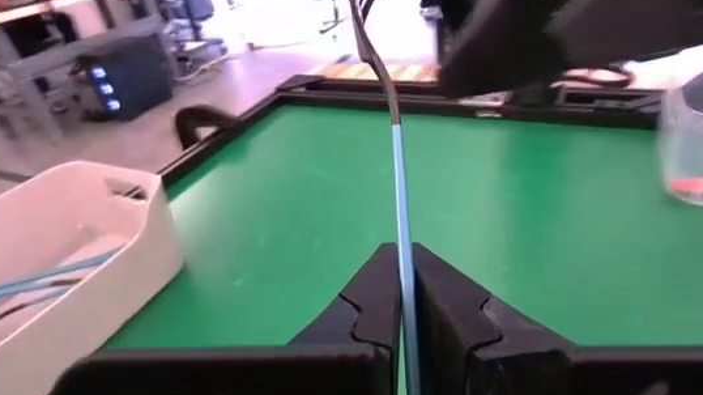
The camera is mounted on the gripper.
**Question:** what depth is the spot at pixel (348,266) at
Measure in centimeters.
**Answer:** 34 cm

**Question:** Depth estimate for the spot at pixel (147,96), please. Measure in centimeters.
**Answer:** 331 cm

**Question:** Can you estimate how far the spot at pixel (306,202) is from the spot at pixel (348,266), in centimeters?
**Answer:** 11 cm

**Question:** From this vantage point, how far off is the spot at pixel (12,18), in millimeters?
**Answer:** 2738 mm

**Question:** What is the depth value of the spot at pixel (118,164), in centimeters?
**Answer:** 259 cm

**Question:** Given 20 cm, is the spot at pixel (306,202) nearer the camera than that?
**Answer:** No

